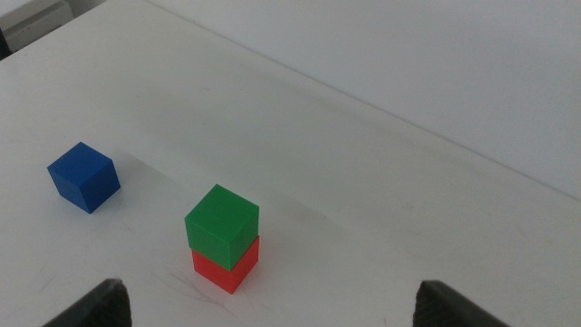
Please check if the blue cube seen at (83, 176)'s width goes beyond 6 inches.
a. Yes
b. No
b
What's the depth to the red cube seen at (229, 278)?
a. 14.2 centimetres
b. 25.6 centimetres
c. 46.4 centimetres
c
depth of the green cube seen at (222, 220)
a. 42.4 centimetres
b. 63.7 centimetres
a
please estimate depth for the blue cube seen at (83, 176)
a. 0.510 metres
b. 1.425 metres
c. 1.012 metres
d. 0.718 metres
a
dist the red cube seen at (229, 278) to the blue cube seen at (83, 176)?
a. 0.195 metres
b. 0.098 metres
a
